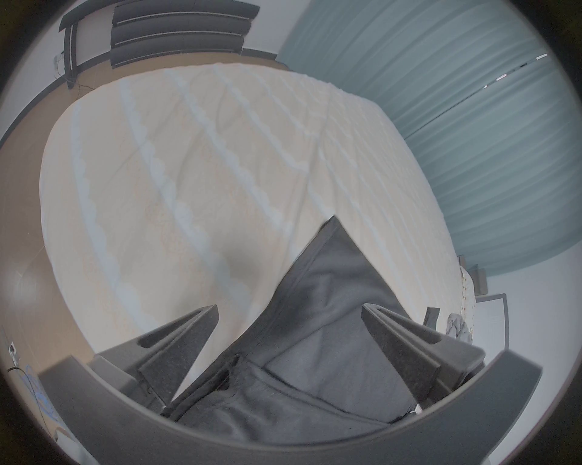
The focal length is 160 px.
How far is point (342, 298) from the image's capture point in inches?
7.01

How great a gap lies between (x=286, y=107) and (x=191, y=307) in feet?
1.110

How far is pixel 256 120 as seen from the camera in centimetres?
20.2

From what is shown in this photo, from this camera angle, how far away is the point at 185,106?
0.145m

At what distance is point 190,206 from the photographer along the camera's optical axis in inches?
5.11

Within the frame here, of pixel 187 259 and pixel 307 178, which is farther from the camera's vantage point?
pixel 307 178

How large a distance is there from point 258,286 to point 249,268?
19 mm

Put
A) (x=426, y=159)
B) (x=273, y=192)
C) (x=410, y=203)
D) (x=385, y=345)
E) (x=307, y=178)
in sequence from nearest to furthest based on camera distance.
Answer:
(x=385, y=345) → (x=273, y=192) → (x=307, y=178) → (x=410, y=203) → (x=426, y=159)

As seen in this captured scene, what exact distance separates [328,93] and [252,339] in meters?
0.610

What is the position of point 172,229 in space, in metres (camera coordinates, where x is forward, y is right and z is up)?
(0.117, -0.102, 0.002)

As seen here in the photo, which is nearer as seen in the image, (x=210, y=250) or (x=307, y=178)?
(x=210, y=250)

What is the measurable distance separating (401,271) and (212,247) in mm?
351

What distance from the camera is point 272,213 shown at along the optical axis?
0.171 m

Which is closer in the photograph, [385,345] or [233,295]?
[385,345]

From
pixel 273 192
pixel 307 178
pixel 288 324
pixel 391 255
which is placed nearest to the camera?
pixel 288 324

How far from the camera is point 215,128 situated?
0.536ft

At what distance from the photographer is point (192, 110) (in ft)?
0.492

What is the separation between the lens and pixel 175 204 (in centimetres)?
12.2

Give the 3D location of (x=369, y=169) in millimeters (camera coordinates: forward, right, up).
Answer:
(332, 186, 149)

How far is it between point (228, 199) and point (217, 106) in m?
0.151

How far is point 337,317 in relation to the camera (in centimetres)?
16.7

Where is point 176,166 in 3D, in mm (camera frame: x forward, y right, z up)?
(130, -115, 66)

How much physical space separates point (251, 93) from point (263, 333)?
339 millimetres
